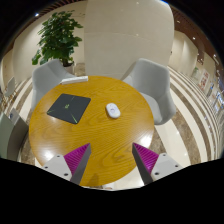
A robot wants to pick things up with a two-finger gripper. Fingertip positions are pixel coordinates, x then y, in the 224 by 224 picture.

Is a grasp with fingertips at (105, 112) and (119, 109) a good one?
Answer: Yes

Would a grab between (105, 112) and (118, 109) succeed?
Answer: Yes

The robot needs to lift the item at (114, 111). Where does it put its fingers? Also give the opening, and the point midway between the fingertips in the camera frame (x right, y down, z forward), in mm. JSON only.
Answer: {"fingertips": [[109, 119], [121, 114]], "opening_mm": 71, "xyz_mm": [17, 25, 452]}

